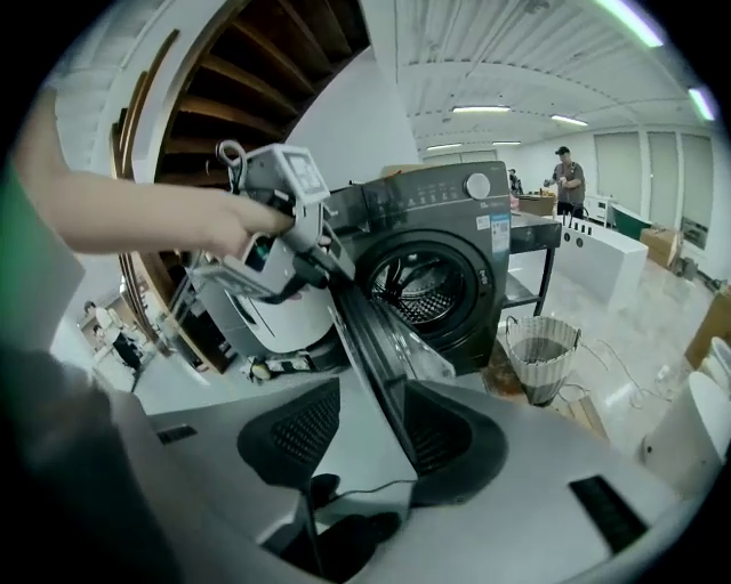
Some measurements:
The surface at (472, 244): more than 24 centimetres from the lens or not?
yep
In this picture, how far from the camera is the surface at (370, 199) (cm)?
41.6 centimetres
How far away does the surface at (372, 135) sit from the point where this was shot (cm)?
150.0 centimetres
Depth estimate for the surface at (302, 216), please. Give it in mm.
144 millimetres
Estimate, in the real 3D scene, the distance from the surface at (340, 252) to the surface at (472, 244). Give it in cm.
40.6 centimetres
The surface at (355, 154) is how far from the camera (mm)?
1569 millimetres
